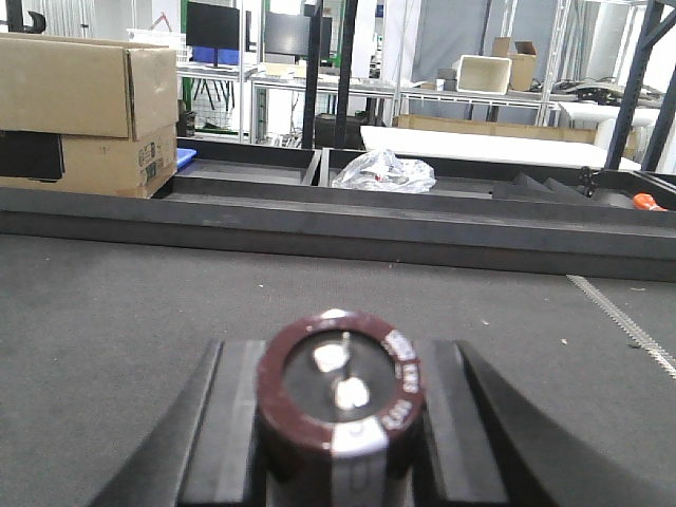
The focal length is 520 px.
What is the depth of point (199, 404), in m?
0.092
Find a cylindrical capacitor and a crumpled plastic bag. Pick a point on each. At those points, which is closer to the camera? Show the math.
Cylindrical capacitor: pixel (340, 394), depth ≈ 8.8 cm
Crumpled plastic bag: pixel (382, 172), depth ≈ 152.8 cm
Depths: 8.8 < 152.8
Closer to the camera: cylindrical capacitor
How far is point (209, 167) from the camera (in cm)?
170.2
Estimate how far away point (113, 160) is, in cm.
80.9
